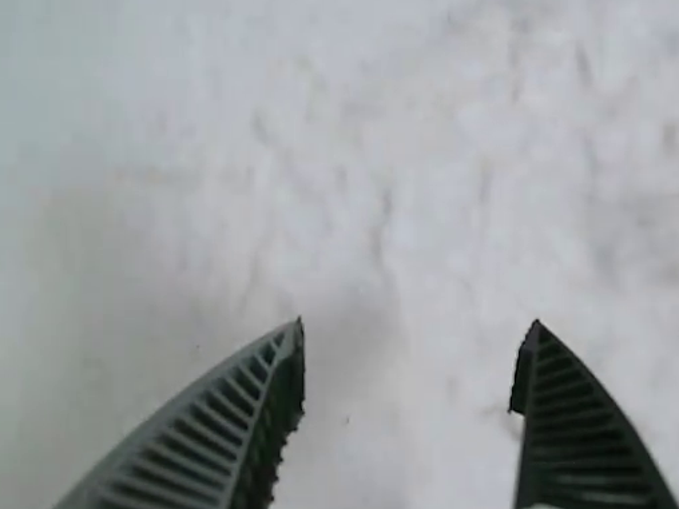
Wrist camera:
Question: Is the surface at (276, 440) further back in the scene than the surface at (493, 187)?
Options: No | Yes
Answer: No

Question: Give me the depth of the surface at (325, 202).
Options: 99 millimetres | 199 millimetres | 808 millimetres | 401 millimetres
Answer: 199 millimetres

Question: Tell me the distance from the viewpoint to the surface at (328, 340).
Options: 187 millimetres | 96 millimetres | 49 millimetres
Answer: 187 millimetres

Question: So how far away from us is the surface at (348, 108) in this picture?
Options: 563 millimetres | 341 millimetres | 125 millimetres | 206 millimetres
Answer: 206 millimetres

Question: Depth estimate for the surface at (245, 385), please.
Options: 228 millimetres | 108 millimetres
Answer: 108 millimetres

